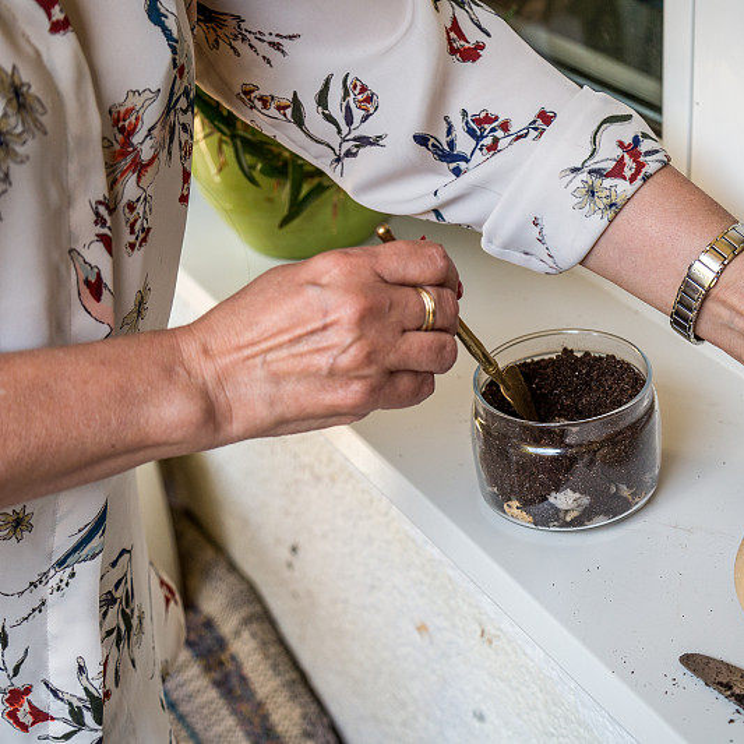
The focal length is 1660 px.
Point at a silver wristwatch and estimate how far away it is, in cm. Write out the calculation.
Pixel: (708, 277)
Edges: (674, 328), (741, 224)
Size in the image = √((741 - 674)² + (328 - 224)²) = 124 px
Physical size ≈ 7.6 cm
Depth = focal length × physical size / size in the image = 1660 × 7.6 / 124 = 101.7 cm
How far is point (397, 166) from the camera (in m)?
1.06
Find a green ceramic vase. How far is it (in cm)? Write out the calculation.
Pixel: (271, 190)
Edges: (194, 134), (355, 244)
Size in the image = √((355 - 194)² + (244 - 134)²) = 195 px
Physical size ≈ 15.8 cm
Depth = focal length × physical size / size in the image = 1660 × 15.8 / 195 = 134.5 cm
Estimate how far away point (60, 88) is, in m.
0.90
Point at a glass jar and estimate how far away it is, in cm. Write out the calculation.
Pixel: (567, 448)
Edges: (496, 510), (651, 372)
Size in the image = √((651 - 496)² + (510 - 372)²) = 208 px
Physical size ≈ 13.1 cm
Depth = focal length × physical size / size in the image = 1660 × 13.1 / 208 = 104.5 cm
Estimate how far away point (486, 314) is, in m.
1.29
